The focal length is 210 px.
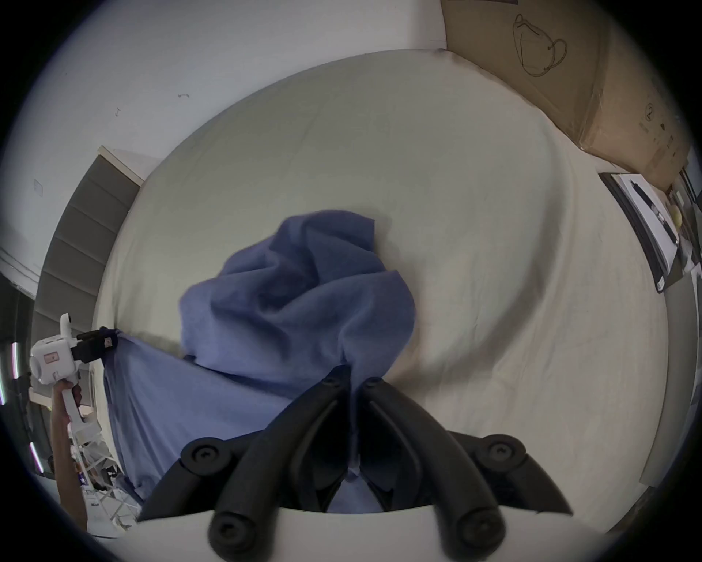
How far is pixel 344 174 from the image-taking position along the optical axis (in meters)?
0.175

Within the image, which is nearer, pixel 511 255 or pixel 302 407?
pixel 302 407

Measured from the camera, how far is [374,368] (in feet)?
0.341

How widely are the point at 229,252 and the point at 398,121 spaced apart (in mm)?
232

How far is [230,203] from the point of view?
0.210 m

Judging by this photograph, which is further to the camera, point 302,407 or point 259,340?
point 259,340

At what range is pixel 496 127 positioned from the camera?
0.511 ft

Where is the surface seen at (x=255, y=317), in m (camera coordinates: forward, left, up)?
(0.128, 0.063, -0.024)

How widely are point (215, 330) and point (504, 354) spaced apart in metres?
0.192

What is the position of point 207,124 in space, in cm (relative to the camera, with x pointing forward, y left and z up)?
(47.9, 50.6, 55.3)

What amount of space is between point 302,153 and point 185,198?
24.5 cm

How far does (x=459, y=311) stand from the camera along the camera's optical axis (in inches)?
4.50

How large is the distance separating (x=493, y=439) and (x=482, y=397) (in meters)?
0.056

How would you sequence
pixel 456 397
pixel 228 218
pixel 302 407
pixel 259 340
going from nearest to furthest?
pixel 302 407 → pixel 456 397 → pixel 259 340 → pixel 228 218

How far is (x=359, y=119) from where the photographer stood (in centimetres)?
20.6

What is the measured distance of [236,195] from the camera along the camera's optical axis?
0.212 m

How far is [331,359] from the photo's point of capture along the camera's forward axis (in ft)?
0.393

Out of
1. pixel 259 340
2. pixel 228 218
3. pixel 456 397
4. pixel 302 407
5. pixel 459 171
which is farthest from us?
pixel 228 218

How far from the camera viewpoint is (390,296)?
0.386 feet

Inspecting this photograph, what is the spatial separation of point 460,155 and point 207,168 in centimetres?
39.4

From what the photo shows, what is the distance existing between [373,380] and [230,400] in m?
0.120

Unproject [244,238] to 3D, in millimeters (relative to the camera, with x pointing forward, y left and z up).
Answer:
(181, 102, 41)

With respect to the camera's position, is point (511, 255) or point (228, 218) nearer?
point (511, 255)
